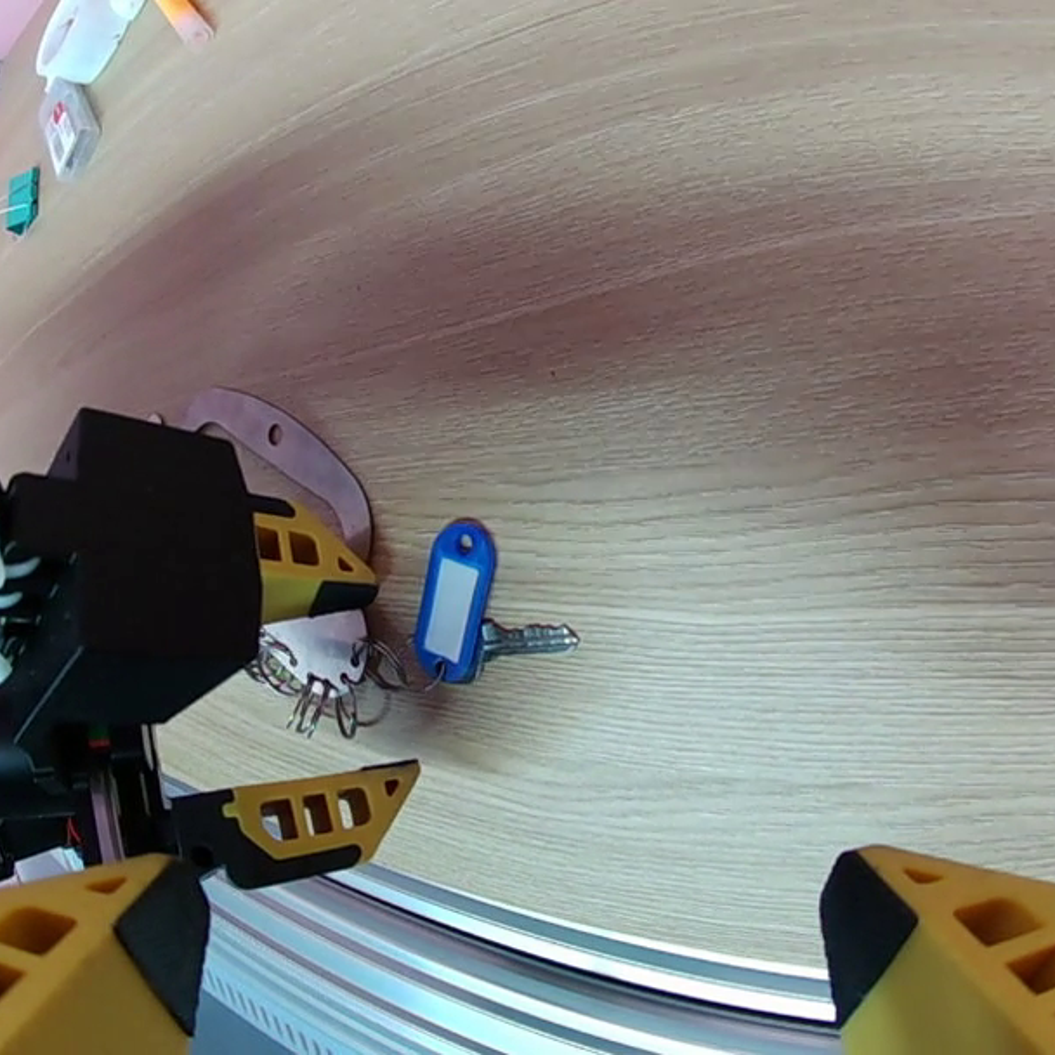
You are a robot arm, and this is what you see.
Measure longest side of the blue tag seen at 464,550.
Around 4.8 cm long.
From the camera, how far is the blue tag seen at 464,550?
Depth: 21.1 cm.
